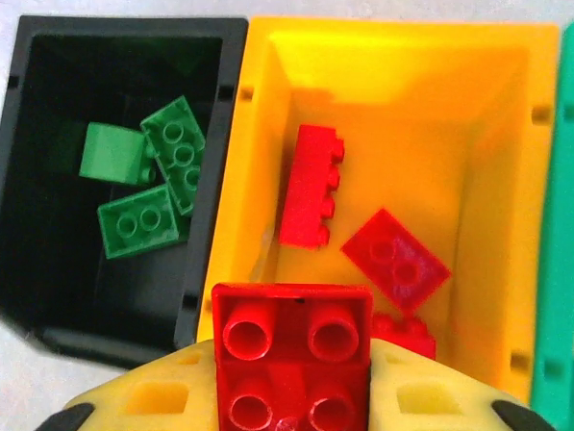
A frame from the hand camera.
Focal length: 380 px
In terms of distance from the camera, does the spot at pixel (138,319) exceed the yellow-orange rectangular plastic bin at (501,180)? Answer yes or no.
Yes
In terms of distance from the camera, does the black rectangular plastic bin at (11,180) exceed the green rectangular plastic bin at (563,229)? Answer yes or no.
Yes
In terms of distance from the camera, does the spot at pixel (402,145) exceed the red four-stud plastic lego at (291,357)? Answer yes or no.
Yes
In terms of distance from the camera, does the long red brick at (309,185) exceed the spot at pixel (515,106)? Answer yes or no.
Yes
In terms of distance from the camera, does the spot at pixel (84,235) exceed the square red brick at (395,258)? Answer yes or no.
Yes
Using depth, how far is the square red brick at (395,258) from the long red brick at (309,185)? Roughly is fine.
I'd say 6 centimeters.
